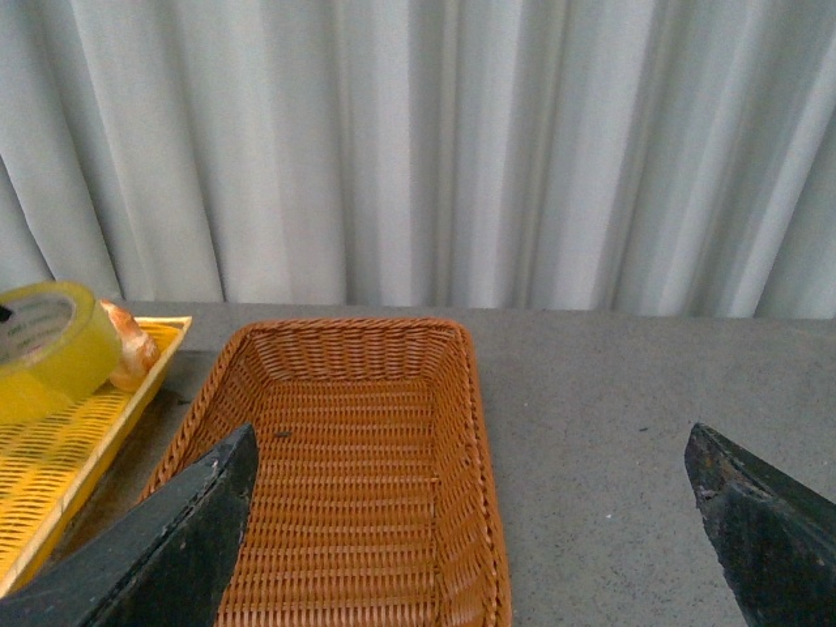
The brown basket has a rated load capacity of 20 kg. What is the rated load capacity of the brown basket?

20 kg

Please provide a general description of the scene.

A brown basket rests on a speckled grey surface, with a yellow tray to its left holding a yellow ring-shaped item and an orange-toned item. A curtain hangs across the background. Two dark, textured gripper fingers extend into view from the left and right sides.

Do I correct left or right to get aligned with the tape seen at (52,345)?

Going by the photo, left.

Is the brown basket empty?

Yes, the brown basket is empty.

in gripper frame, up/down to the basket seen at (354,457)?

10.6 inches down in the wrist view.

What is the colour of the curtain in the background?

Light grey

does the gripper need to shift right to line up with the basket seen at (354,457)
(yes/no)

no

